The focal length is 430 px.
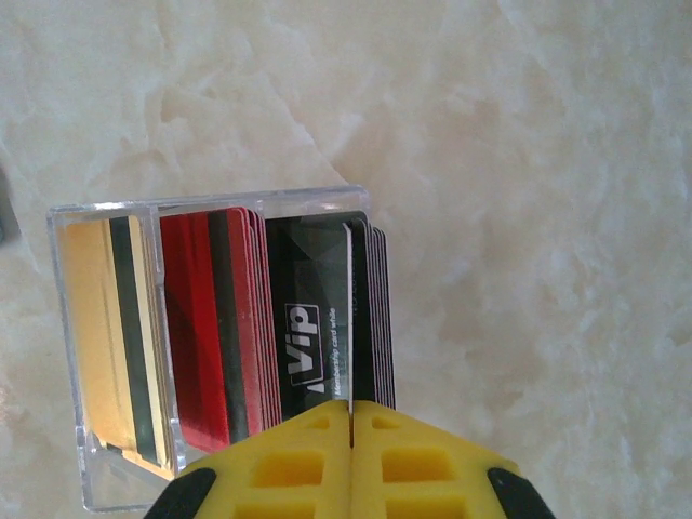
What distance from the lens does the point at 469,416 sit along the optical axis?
0.218 metres

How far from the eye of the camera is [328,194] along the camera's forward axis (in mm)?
193

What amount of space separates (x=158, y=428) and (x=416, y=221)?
138 millimetres

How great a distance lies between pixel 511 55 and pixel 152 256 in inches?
7.46

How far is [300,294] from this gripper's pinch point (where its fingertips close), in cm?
5.8

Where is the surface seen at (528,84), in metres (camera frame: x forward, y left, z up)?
(0.211, -0.091, 0.090)

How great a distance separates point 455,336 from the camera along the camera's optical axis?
0.213m

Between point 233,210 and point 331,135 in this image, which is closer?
point 233,210

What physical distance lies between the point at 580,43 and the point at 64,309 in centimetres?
27.4

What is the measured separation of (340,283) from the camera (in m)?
0.134

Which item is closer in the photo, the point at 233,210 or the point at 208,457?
the point at 208,457

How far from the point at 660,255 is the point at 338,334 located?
0.670ft

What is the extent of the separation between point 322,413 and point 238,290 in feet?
0.202

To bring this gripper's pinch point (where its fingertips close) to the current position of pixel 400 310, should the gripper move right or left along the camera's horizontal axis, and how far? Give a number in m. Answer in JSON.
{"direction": "right", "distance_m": 0.026}

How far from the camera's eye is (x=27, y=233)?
172 millimetres

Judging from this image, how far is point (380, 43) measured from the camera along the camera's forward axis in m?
0.195

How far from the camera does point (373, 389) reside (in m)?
0.130

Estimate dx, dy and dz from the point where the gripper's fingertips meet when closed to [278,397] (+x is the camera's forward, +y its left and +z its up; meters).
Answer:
(0.043, 0.022, -0.007)

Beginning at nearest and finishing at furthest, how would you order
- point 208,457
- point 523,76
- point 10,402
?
point 208,457, point 10,402, point 523,76

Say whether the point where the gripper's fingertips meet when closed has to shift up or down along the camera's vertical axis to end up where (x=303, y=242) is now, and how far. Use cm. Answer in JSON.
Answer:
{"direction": "up", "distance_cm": 4.2}

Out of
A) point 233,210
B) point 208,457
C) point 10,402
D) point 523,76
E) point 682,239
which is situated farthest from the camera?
point 682,239

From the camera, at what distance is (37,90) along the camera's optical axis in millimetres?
169

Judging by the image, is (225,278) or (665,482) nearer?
(225,278)

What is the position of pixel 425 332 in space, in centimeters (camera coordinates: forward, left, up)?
(21.0, -3.9, -3.4)

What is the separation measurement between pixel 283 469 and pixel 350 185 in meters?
0.144

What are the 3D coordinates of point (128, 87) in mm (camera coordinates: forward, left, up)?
(175, 91, 74)

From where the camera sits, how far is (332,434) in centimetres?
7.5
